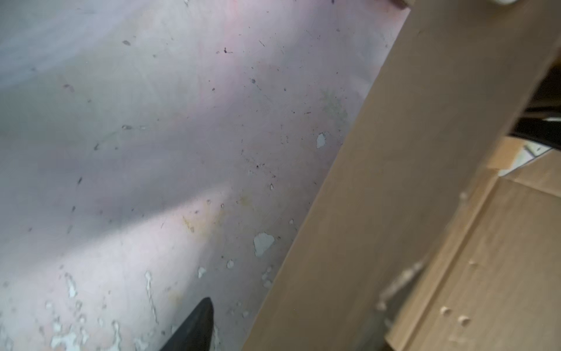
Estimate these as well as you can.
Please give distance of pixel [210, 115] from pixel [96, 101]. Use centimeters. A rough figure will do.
Roughly 7 centimeters.
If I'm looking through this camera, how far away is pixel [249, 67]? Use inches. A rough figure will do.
Approximately 6 inches.
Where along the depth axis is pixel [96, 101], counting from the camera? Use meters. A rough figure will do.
About 0.12 meters from the camera.
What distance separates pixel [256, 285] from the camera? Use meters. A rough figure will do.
That's 0.18 meters.
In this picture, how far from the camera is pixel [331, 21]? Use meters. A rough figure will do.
0.17 meters.
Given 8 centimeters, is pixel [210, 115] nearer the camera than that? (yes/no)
No
